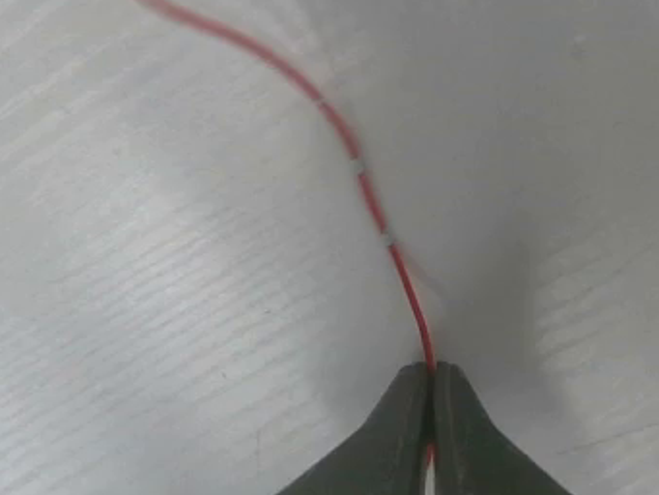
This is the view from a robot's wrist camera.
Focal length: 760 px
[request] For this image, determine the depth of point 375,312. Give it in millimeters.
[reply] 144 millimeters
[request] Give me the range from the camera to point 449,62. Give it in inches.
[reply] 5.2 inches
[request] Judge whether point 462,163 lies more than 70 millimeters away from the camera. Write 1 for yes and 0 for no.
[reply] 1
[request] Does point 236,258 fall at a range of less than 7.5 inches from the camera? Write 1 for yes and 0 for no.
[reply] 1
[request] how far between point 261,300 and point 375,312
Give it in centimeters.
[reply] 2.2 centimeters
